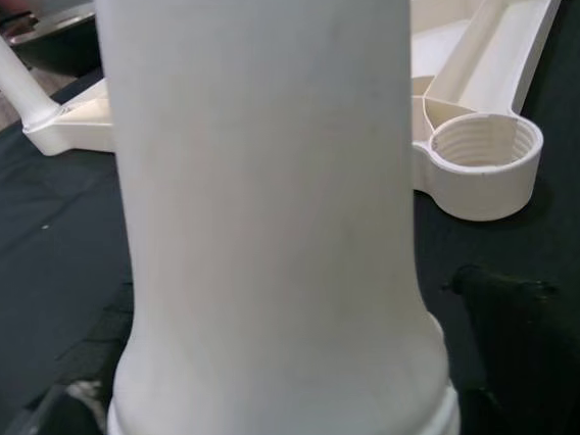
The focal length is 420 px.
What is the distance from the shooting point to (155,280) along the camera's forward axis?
6.2 centimetres

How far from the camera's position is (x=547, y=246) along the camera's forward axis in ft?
0.635

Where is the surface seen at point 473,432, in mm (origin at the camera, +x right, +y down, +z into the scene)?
(37, 44, 83)

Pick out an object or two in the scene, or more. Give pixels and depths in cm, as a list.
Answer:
- open threaded socket [482, 155]: 22.3 cm

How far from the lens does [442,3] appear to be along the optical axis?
0.417m

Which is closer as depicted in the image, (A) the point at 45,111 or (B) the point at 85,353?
(B) the point at 85,353

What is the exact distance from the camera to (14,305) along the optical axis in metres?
0.293

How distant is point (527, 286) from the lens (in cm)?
8.1

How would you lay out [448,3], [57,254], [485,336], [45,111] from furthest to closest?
1. [45,111]
2. [448,3]
3. [57,254]
4. [485,336]

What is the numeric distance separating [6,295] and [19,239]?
0.239 ft

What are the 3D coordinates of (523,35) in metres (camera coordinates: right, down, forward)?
(0.193, -0.151, 0.339)

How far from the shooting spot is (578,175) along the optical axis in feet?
0.723

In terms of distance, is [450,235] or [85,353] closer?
[85,353]

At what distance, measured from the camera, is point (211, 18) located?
5.1 centimetres

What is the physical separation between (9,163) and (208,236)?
1.866 feet

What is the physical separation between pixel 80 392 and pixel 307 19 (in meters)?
0.062

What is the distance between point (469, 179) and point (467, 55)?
0.160 m

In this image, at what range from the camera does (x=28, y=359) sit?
24.9cm
